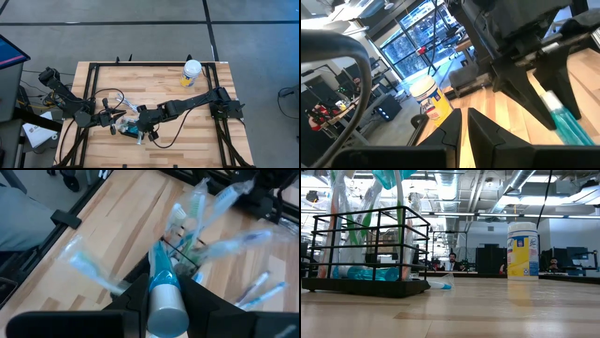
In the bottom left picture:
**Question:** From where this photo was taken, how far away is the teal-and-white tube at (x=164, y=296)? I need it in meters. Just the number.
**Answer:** 0.084

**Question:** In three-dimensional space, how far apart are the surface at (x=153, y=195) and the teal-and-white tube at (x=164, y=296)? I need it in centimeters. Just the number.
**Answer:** 35.0

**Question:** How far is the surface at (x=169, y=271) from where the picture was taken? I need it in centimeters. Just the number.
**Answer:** 10.4

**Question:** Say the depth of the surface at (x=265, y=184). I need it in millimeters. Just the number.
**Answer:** 346

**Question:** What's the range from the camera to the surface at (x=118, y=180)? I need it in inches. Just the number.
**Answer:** 15.3

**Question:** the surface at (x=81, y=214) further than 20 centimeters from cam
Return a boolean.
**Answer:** True

